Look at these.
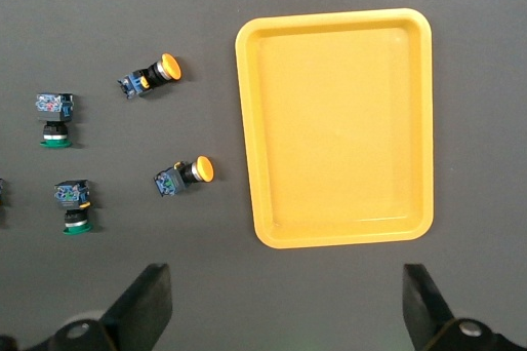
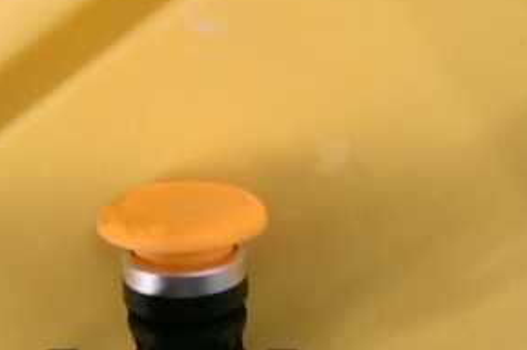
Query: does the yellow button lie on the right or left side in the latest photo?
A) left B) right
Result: A)
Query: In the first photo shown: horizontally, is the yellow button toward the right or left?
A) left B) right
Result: A)
